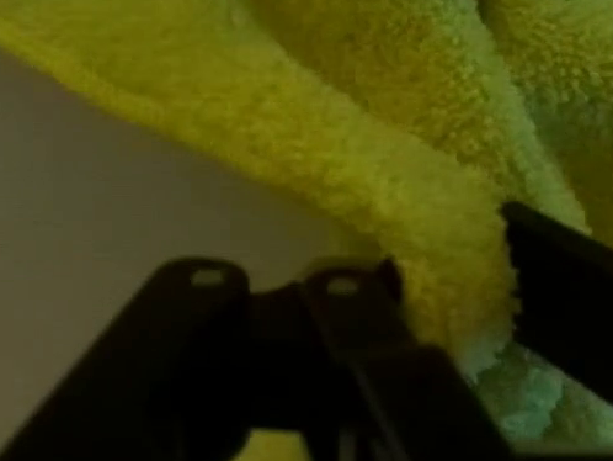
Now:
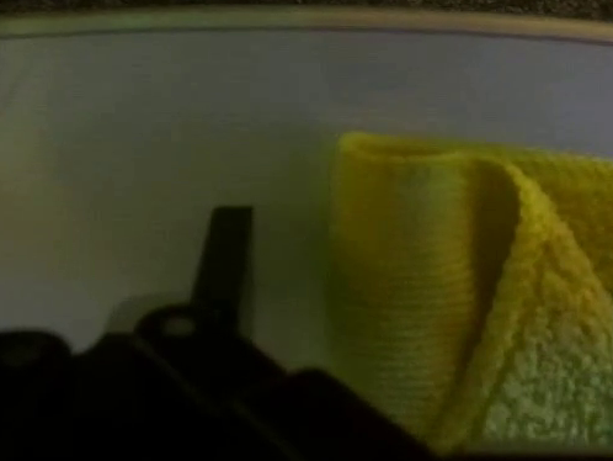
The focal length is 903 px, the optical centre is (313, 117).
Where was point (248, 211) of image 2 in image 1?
on the gripper
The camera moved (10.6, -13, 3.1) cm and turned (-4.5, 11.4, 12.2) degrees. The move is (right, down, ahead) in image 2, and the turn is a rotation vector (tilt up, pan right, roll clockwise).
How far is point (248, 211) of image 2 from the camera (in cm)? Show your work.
Match in image 1: it moves with the camera, so can't triangulate
Depth by eye ≈ 15.2 cm
